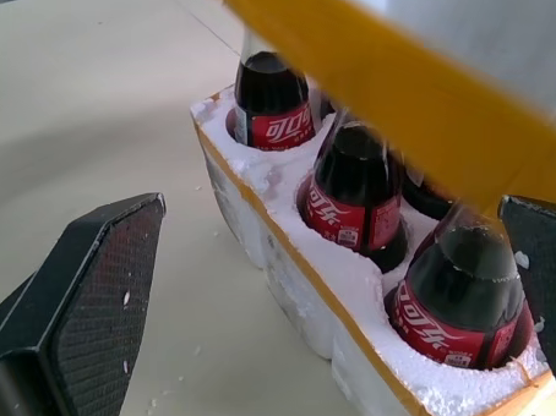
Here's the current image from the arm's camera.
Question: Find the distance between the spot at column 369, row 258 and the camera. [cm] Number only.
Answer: 23.4

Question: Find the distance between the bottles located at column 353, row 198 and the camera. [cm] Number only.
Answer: 23.5

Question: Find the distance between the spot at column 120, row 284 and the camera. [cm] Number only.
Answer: 7.7

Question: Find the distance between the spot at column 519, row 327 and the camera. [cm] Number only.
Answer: 19.5

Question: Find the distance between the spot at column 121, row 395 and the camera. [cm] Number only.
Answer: 7.7

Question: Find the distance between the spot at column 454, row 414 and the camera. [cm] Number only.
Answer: 18.0

